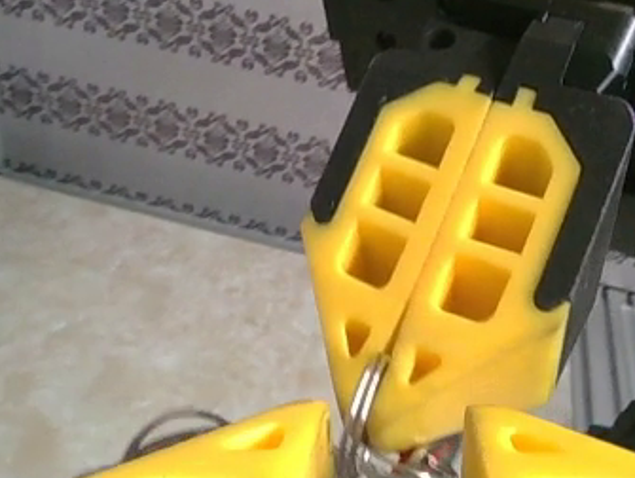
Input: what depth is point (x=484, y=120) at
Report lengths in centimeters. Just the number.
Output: 13.5
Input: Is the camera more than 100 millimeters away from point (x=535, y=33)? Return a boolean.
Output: True
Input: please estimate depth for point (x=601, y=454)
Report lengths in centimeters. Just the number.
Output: 7.6
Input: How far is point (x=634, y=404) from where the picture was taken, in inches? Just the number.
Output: 21.2
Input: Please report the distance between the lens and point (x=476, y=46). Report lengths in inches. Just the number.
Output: 5.7
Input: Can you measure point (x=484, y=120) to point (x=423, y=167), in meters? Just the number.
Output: 0.014
